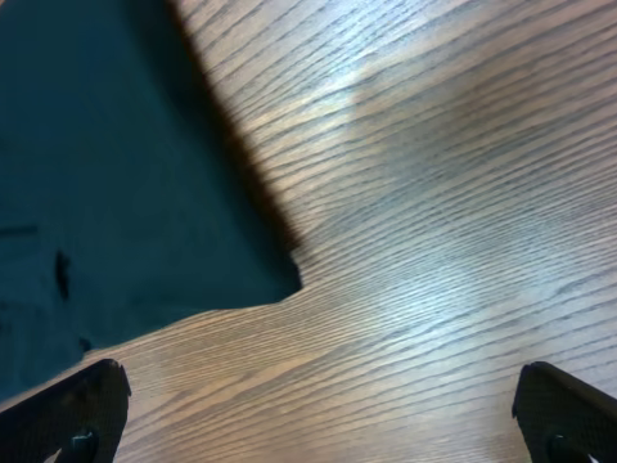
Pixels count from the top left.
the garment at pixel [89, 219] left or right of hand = Left.
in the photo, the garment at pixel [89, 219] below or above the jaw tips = Above.
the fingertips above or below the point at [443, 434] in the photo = Above.
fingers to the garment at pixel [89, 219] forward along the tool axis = 20.0 centimeters.
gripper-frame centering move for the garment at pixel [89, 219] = 16.7 centimeters to the left, 4.5 centimeters down.
